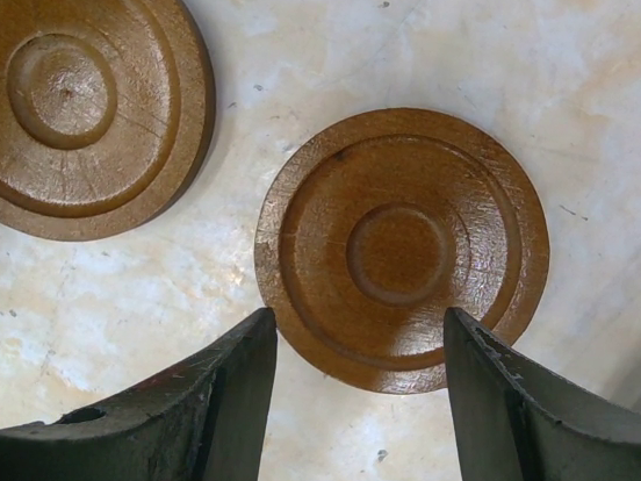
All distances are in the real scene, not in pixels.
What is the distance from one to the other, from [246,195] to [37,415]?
0.136 meters

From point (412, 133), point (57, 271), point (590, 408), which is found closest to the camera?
point (590, 408)

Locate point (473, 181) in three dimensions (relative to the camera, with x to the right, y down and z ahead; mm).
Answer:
(56, -21, 179)

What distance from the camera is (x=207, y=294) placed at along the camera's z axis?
209 mm

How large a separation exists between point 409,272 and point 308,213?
1.76 inches

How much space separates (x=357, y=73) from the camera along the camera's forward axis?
0.608 feet

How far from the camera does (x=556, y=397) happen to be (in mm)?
78

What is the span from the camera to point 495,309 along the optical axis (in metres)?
0.186

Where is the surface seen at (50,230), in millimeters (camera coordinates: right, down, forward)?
(-101, -4, 200)

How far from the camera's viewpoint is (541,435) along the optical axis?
64 millimetres

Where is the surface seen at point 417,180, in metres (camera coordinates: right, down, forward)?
(0.036, -0.022, 0.182)

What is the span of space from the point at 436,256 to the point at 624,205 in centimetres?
7.5

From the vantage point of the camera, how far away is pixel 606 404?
0.247ft

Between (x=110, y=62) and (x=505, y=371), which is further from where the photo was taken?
(x=110, y=62)

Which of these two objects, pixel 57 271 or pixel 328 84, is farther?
pixel 57 271

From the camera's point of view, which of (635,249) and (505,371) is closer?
(505,371)

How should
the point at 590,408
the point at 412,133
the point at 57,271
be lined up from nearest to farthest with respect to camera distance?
the point at 590,408, the point at 412,133, the point at 57,271

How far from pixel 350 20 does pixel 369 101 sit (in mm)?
29

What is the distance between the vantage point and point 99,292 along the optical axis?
0.215 metres

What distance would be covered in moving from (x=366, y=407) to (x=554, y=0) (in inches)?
6.81

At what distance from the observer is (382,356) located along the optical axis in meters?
0.195

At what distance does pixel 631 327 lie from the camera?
0.189 metres
